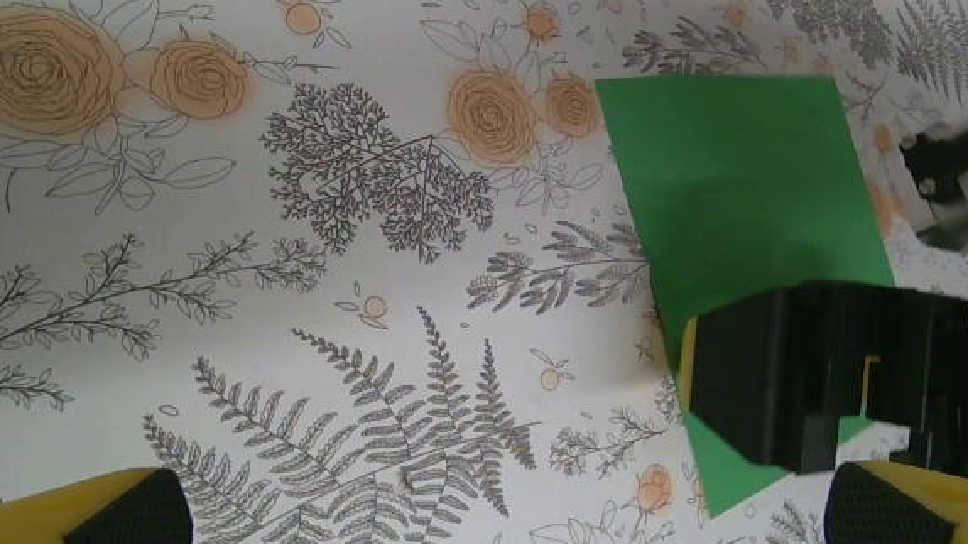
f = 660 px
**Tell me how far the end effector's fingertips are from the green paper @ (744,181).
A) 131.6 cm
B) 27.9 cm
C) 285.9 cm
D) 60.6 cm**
B

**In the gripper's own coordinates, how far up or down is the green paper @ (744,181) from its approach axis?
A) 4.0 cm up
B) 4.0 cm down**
B

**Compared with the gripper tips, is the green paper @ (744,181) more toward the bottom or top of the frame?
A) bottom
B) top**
B

